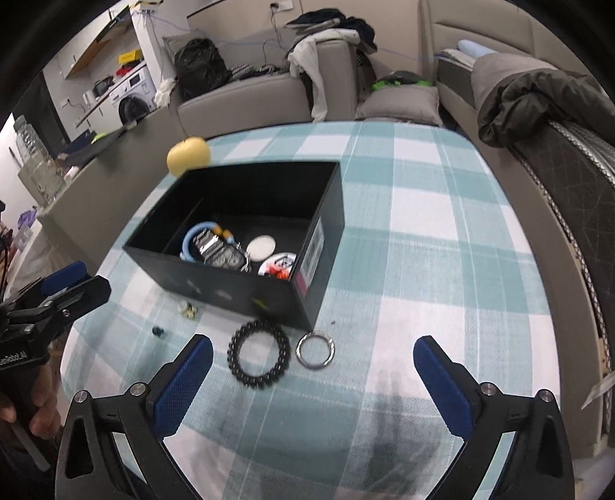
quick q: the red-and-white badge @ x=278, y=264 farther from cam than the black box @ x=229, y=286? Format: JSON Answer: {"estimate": true}
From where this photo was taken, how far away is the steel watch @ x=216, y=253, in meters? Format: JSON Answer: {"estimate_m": 0.215}
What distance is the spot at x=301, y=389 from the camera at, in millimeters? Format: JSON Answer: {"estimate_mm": 146}
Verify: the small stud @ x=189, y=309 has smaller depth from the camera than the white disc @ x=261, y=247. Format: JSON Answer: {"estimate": true}
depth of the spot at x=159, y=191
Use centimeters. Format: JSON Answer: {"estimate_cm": 38.5}
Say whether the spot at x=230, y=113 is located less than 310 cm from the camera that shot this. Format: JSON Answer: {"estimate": true}
